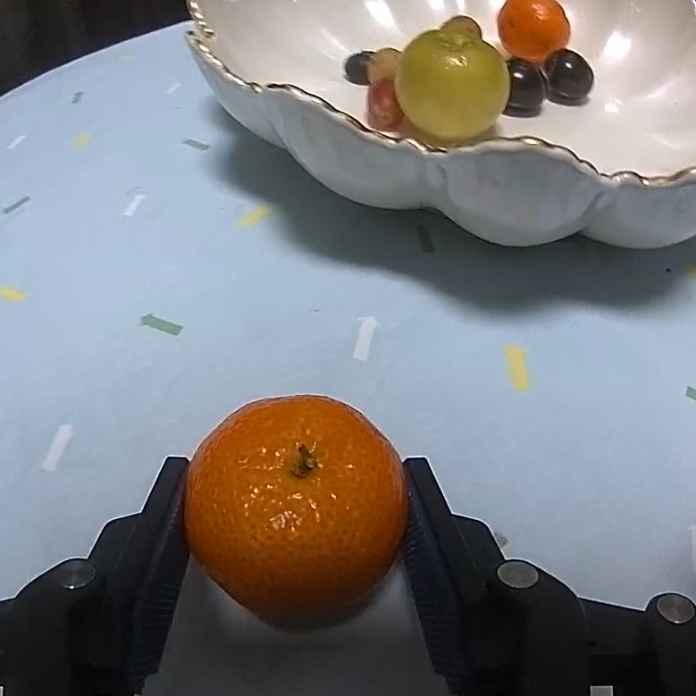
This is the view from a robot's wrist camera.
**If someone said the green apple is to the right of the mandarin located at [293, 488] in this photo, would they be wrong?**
no

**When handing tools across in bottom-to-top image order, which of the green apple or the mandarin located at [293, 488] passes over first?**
the mandarin

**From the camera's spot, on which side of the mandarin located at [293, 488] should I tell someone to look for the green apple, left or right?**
right

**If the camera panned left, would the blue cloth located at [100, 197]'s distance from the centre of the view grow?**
no

